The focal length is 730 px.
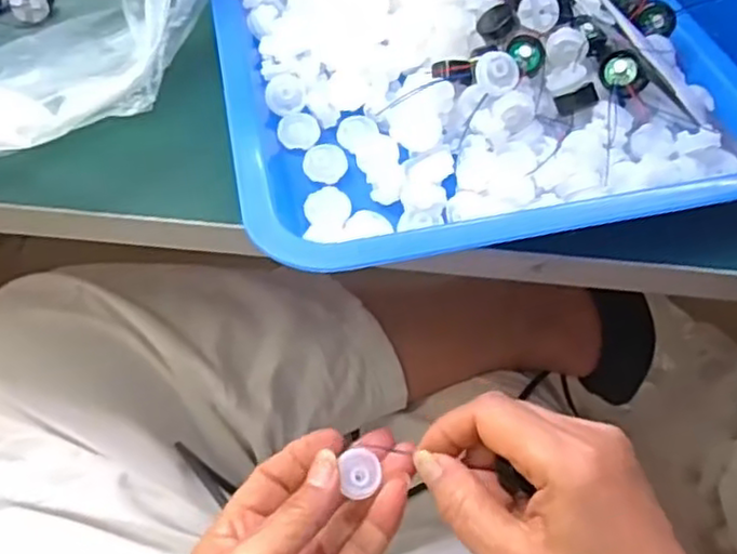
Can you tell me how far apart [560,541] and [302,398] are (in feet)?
0.808

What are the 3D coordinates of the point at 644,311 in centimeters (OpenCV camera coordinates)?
(20.7, 2.5, 53.7)

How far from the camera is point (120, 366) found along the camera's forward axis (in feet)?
1.479

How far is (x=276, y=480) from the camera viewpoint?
1.135 feet

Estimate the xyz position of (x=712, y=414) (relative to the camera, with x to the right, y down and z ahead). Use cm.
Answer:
(30.6, 12.2, 64.1)

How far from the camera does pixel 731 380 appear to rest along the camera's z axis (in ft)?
2.153

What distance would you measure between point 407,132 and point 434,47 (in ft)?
0.184

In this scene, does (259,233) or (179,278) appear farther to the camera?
(179,278)

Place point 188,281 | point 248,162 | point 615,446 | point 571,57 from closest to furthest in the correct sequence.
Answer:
1. point 615,446
2. point 248,162
3. point 571,57
4. point 188,281

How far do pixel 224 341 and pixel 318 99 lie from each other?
6.99 inches

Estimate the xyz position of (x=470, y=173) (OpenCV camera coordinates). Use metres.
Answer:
(0.047, -0.048, 0.333)

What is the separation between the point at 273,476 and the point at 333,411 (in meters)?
0.155

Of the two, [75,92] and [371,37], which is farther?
[371,37]

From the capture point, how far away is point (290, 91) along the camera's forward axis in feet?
1.226

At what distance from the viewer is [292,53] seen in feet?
1.270

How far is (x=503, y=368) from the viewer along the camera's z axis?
1.798 ft

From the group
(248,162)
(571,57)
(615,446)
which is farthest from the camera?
(571,57)

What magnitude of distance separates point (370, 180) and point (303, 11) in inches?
5.06

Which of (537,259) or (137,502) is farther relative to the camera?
(137,502)

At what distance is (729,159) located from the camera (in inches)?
13.26

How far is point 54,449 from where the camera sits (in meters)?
0.407

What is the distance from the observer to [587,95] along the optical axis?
1.163ft

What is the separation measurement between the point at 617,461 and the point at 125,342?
0.981ft
